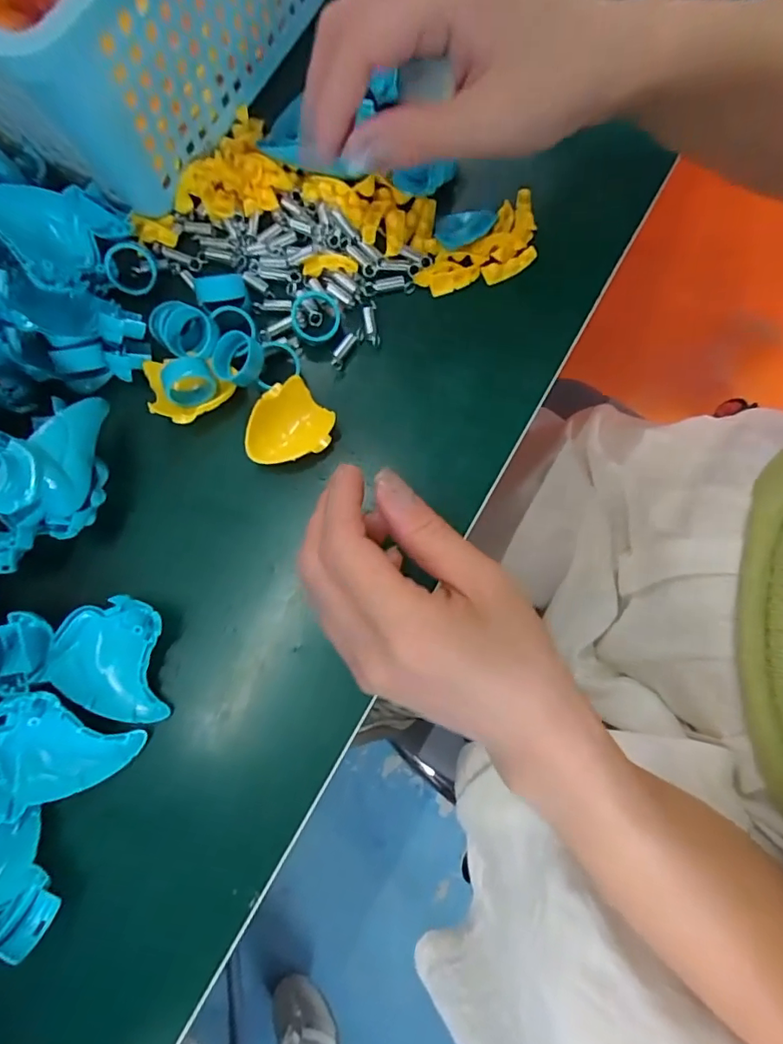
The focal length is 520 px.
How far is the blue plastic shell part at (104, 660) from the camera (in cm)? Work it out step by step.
Edges: (63, 622), (169, 715)
Real span ≈ 6.5 cm
Span in the image = √((169 − 63)² + (715 − 622)²) = 141 px
Depth = focal length × real span / span in the image = 520 × 6.5 / 141 = 24.0 cm
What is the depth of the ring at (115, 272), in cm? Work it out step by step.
Edges: (131, 241), (131, 296)
Real span ≈ 3.0 cm
Span in the image = 296 − 241 = 55 px
Depth = focal length × real span / span in the image = 520 × 3.0 / 55 = 28.4 cm
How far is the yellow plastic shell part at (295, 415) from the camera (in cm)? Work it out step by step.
Edges: (248, 419), (336, 418)
Real span ≈ 4.4 cm
Span in the image = √((336 − 248)² + (419 − 418)²) = 88 px
Depth = focal length × real span / span in the image = 520 × 4.4 / 88 = 26.0 cm
